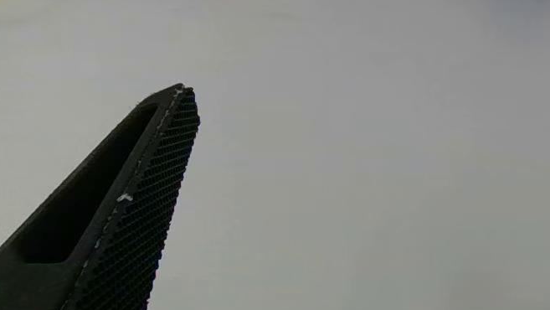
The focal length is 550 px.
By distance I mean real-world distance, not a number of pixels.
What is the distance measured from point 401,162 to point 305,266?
0.289ft

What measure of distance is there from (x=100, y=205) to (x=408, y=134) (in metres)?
0.252

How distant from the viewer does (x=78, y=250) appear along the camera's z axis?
0.282 feet

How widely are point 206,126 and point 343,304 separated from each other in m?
0.144

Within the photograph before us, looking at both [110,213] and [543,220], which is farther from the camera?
[543,220]

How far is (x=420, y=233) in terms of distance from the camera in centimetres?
26.7

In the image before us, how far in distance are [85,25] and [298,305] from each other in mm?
291

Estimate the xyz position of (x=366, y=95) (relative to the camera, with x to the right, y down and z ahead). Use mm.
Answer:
(60, -39, 352)

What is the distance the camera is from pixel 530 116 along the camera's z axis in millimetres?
328

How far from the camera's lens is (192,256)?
26.7 cm

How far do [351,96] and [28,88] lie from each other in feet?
0.677

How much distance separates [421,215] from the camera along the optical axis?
0.275 metres

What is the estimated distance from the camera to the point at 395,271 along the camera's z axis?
0.252 m

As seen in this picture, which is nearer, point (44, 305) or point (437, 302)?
point (44, 305)

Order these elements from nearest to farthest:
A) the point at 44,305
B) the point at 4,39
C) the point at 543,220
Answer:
the point at 44,305
the point at 543,220
the point at 4,39

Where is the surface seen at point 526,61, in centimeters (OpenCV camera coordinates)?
(18.4, -6.8, 37.3)

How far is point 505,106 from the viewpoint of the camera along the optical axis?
0.336 meters

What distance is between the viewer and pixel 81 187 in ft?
0.324

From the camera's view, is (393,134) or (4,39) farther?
(4,39)

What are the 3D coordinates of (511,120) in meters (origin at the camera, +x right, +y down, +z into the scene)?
(0.150, -0.022, 0.326)

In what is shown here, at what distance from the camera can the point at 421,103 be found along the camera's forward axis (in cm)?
34.3

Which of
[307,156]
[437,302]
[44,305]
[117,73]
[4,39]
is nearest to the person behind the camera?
[44,305]

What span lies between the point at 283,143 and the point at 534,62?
0.200 m
